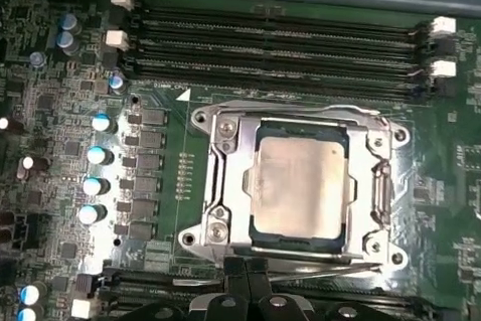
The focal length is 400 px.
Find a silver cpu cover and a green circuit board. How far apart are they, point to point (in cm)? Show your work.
Silver cpu cover: pixel (300, 175), depth ≈ 17.6 cm
Green circuit board: pixel (468, 222), depth ≈ 18.1 cm
Difference in the image plane ≈ 8.2 cm
Depth difference = 18.1 - 17.6 = 0.5 cm
Straight-line distance = sqrt(difference in the image plane^2 + depth difference^2) = sqrt(8.2^2 + 0.5^2) = 8.2 cm
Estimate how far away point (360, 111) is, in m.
0.18
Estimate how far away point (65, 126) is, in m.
0.19
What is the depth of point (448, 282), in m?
0.18
